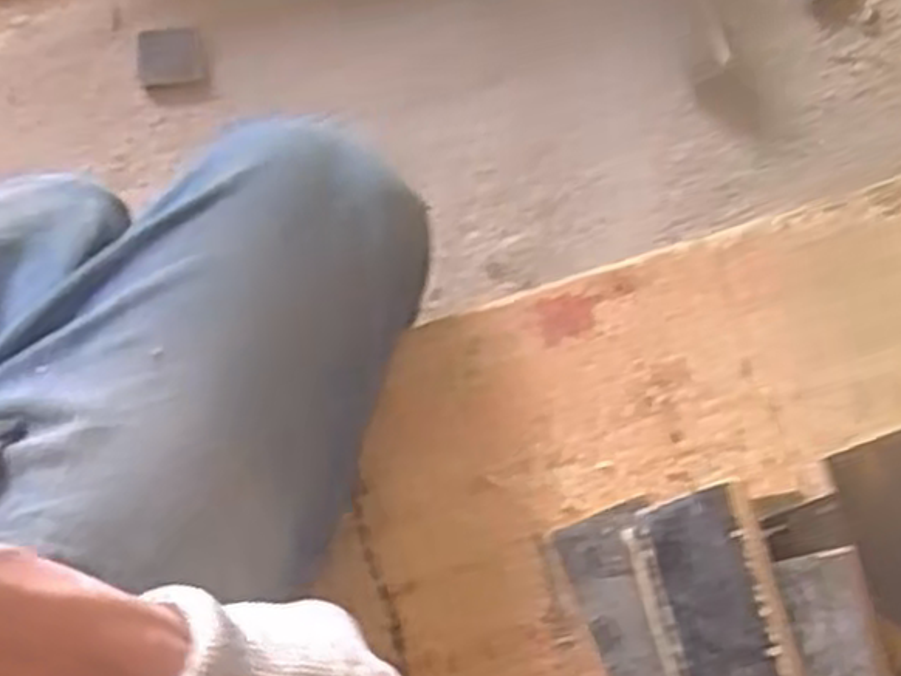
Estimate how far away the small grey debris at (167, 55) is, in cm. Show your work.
Opposite edges: (135, 59), (208, 59)
Physical size ≈ 8.4 cm
Size in the image = 208 − 135 = 73 px
Focal length ≈ 1140 px
Depth = focal length × physical size ÷ size in the image = 1140 × 8.4 ÷ 73 = 131.2 cm
